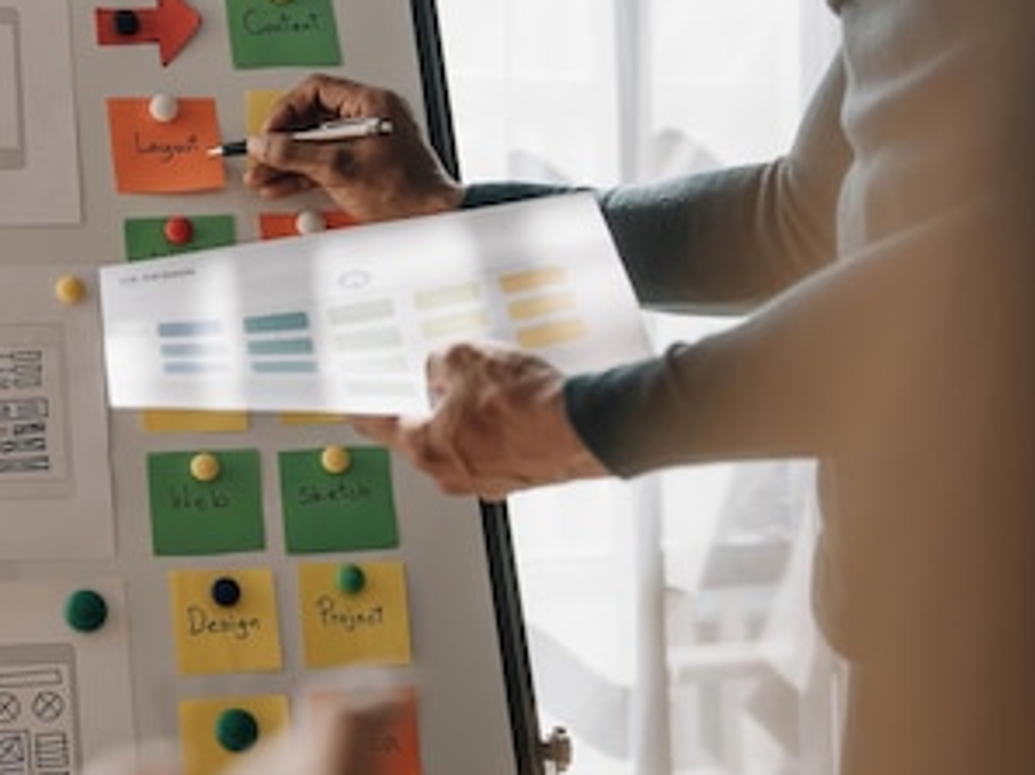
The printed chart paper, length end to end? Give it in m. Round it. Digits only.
0.3
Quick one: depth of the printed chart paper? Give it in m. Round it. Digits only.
1.7
